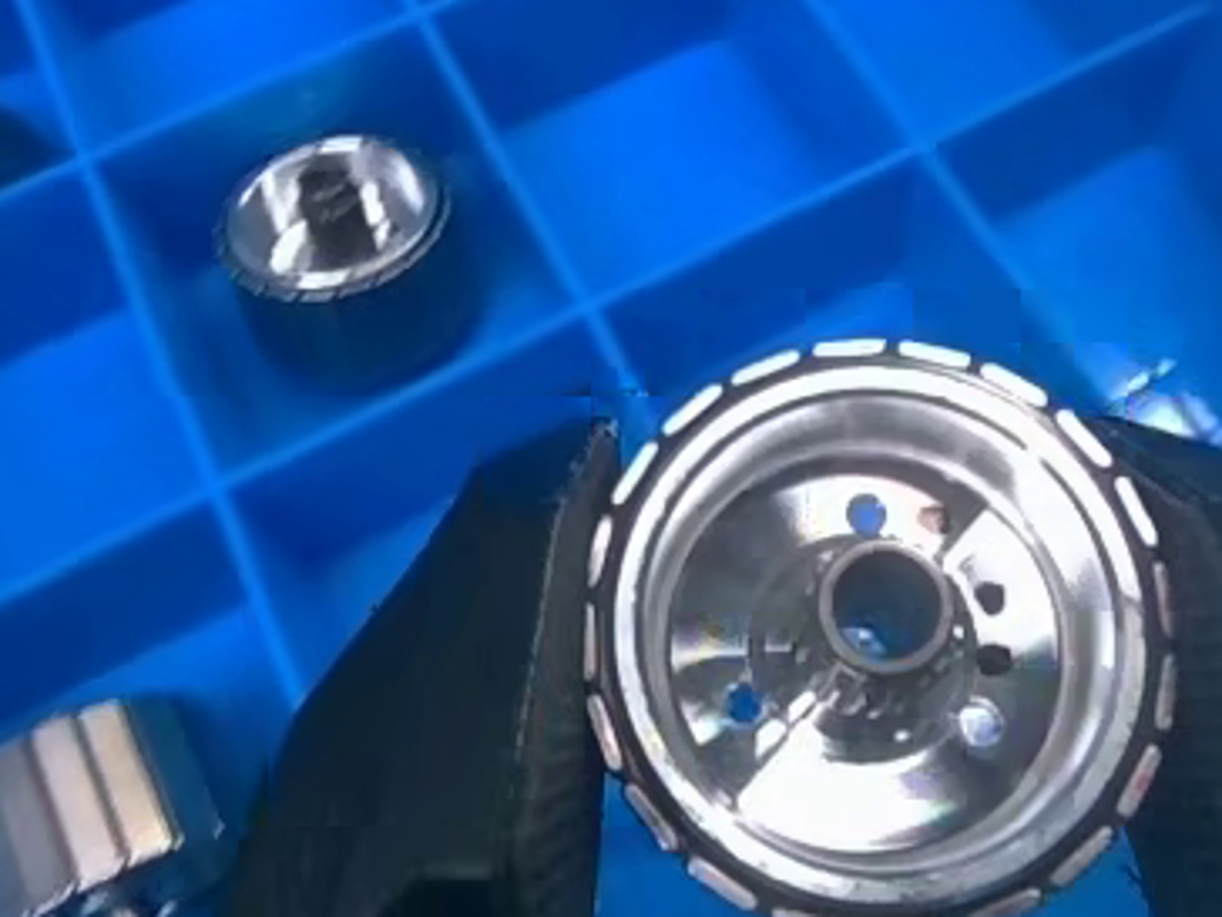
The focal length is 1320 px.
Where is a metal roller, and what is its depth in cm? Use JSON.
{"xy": [874, 626], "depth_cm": 8.4}
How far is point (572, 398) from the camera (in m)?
0.180
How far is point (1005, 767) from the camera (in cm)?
8.1
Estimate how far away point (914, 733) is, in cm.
8.3
